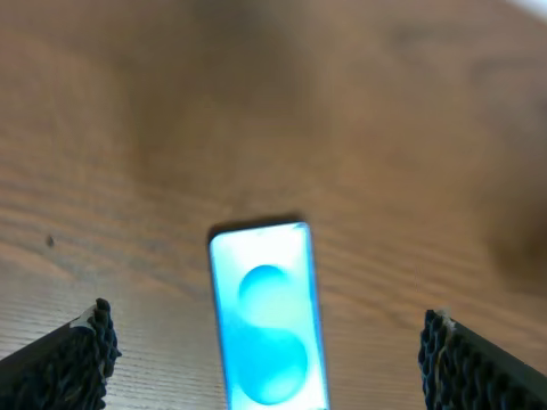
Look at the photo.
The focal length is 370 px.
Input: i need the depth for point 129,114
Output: 24.8 cm
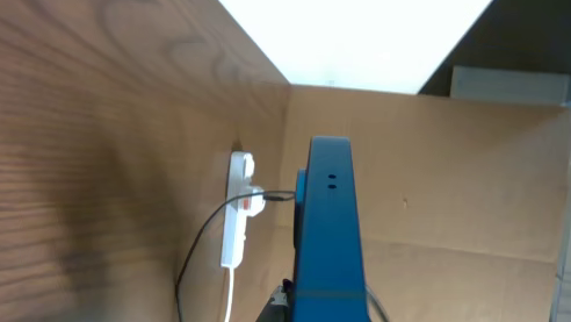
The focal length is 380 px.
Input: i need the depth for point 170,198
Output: 47.1 cm
